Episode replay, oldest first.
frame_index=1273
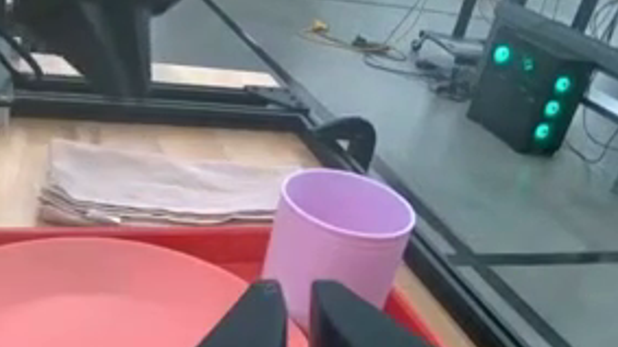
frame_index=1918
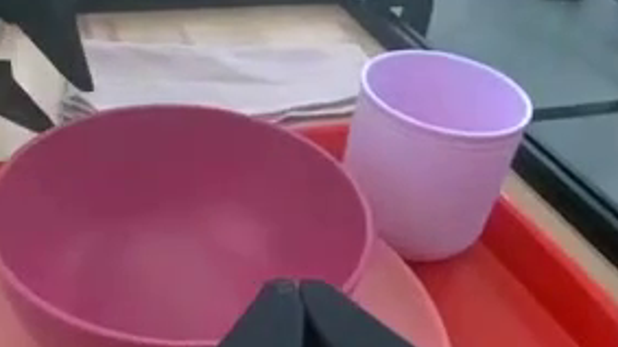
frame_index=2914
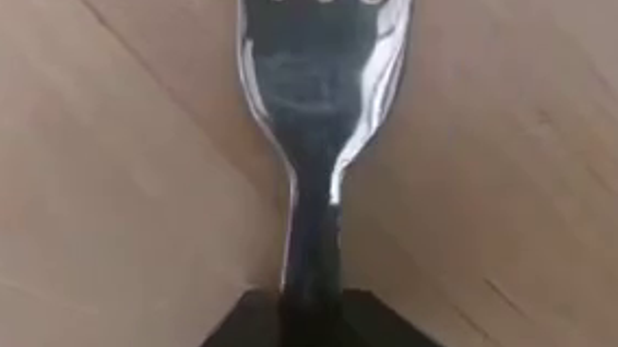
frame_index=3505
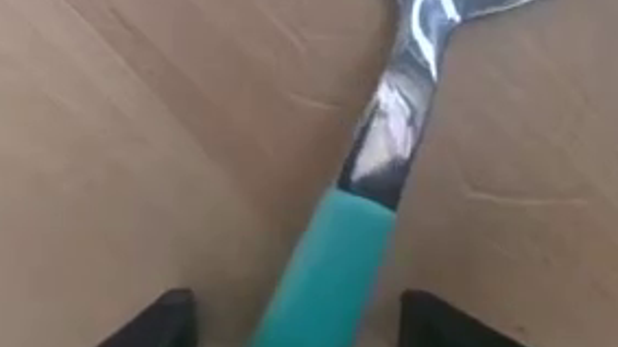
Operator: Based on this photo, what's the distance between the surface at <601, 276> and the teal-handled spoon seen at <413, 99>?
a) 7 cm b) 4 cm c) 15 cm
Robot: b) 4 cm
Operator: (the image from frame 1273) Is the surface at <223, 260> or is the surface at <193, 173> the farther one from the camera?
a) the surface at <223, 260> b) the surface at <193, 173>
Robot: b) the surface at <193, 173>
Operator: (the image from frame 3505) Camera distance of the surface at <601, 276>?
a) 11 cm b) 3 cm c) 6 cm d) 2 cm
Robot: a) 11 cm
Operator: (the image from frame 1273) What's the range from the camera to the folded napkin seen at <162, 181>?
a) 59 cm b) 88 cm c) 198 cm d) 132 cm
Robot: a) 59 cm
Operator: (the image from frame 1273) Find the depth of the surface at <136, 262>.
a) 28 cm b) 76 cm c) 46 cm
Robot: c) 46 cm
